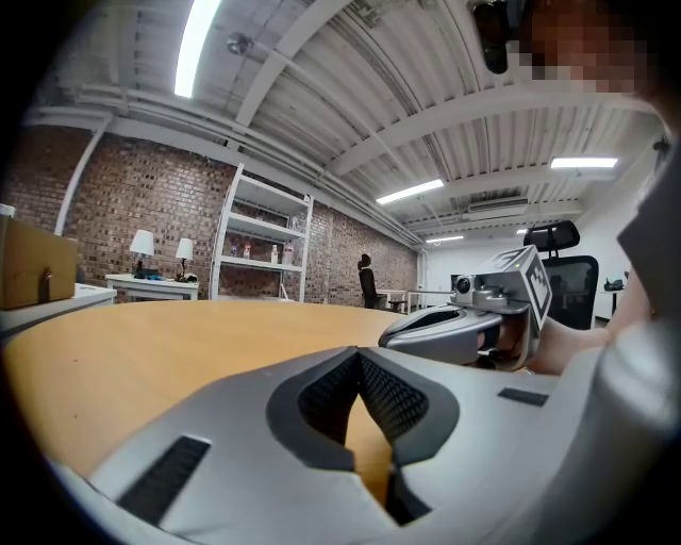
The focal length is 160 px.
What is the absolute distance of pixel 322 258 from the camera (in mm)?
2797

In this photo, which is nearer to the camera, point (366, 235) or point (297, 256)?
point (297, 256)

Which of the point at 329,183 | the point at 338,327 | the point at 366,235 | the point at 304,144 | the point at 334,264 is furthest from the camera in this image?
the point at 366,235

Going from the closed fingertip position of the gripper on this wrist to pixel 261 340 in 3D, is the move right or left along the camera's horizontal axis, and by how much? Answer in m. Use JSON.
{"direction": "left", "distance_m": 0.174}

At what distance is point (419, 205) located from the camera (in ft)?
12.183

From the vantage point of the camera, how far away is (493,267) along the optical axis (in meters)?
0.159

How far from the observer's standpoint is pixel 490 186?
2219 mm

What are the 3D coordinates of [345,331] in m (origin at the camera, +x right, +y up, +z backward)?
(-0.018, -0.156, -0.369)

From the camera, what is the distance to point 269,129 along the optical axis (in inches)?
66.88

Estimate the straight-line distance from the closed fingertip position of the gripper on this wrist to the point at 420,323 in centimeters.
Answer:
7.9

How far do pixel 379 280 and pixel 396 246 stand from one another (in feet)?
4.677

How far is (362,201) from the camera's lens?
3.142 m

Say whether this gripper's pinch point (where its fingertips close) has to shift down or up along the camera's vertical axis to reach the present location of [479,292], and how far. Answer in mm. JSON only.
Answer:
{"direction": "up", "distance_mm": 25}

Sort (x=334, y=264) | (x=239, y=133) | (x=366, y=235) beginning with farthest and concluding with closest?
1. (x=366, y=235)
2. (x=334, y=264)
3. (x=239, y=133)

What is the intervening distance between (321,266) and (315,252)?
0.885 ft

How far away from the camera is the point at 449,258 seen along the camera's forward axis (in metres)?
4.622

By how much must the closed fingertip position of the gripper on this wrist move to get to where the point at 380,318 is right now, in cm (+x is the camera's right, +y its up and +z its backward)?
(9.2, -13.4, -44.8)

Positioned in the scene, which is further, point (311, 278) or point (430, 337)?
point (311, 278)

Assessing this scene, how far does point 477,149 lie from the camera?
5.822ft

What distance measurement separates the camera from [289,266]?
68.29 inches

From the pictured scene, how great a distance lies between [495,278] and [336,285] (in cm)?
291.7

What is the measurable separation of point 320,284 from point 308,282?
0.257 m

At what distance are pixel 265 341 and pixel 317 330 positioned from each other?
0.435 feet

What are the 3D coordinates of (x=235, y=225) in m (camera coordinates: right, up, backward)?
(-1.319, 0.472, -1.546)

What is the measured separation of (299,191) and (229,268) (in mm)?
1643

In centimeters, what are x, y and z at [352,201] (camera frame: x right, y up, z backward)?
(0.1, 131.9, -310.5)
